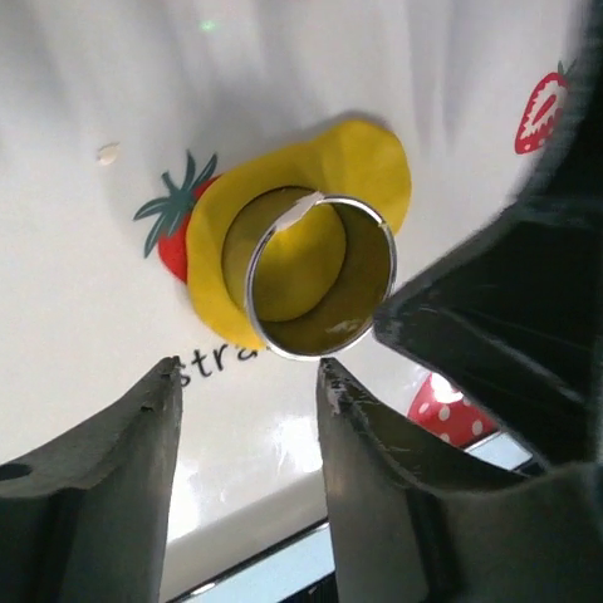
the flattened dough seen at (354, 157) separation from fingertips (centimetres): 10.8
